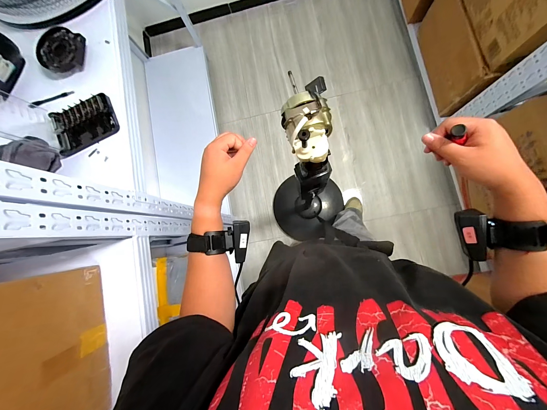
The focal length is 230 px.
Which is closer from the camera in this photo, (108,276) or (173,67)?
(108,276)

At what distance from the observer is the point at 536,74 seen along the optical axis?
30.31 inches

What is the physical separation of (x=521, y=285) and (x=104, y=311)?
2.464ft

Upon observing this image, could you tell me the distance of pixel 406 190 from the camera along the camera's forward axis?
1.370m

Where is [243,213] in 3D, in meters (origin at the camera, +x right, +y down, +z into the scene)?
(-0.192, 0.052, 1.481)

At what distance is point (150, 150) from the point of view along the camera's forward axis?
139.7 cm

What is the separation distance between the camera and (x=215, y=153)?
371mm

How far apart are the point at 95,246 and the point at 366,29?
1906mm

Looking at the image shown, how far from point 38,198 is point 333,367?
47.4cm

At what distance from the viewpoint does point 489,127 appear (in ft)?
0.962

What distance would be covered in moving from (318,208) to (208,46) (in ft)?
4.601

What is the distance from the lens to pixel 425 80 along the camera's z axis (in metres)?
1.360

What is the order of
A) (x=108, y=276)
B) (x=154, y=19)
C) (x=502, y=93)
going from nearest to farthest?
(x=108, y=276) < (x=502, y=93) < (x=154, y=19)

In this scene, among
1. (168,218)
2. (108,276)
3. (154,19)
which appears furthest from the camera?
(154,19)

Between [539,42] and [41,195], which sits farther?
[539,42]

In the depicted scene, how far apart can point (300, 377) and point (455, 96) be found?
140.0 cm

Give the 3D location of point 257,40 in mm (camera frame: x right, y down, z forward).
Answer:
(-112, -1158, 1649)

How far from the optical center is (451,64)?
3.600ft

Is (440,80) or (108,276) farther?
(440,80)

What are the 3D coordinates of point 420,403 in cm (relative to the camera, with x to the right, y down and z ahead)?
(10.2, 13.8, 16.3)

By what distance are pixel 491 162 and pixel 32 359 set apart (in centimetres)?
74.5

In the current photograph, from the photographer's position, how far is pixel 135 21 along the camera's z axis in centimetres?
141.8

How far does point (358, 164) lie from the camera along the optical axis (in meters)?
1.426
